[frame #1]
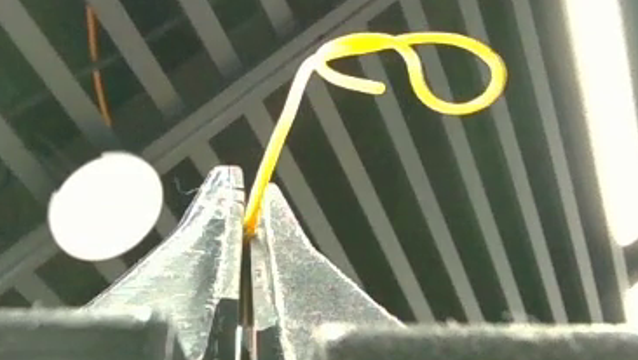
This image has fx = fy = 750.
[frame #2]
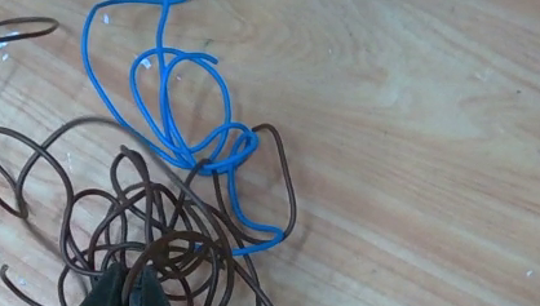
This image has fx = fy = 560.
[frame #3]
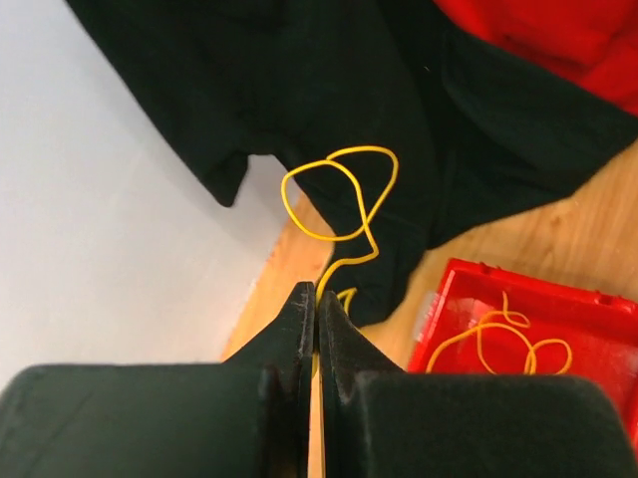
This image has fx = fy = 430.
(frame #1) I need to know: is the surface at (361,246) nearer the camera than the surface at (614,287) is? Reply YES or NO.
YES
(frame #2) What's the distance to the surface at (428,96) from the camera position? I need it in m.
~0.2 m
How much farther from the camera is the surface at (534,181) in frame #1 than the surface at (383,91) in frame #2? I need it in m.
2.2 m
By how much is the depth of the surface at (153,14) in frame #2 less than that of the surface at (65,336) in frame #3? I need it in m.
0.2 m
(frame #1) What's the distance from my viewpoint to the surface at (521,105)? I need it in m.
~2.2 m
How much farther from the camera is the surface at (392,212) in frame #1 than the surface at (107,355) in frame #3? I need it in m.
1.7 m
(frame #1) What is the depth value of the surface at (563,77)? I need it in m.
~2.3 m
